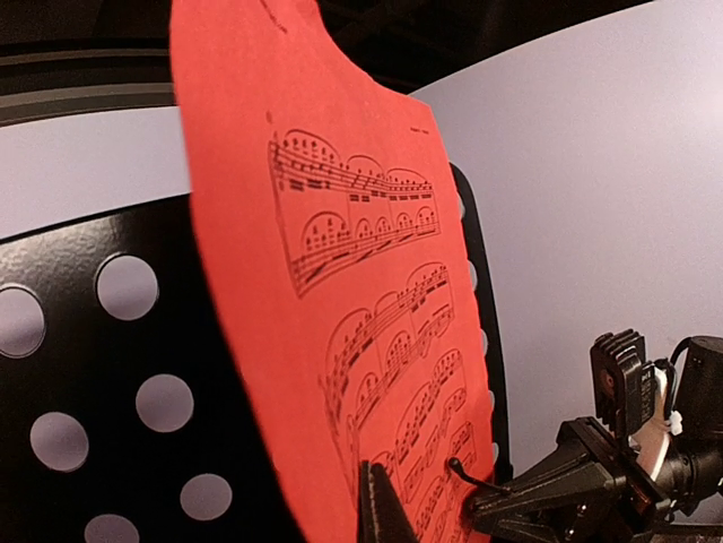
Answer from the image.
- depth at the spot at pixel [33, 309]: 9.1 cm.
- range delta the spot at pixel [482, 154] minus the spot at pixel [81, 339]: 57.0 cm.
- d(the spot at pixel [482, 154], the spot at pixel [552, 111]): 15.9 cm.
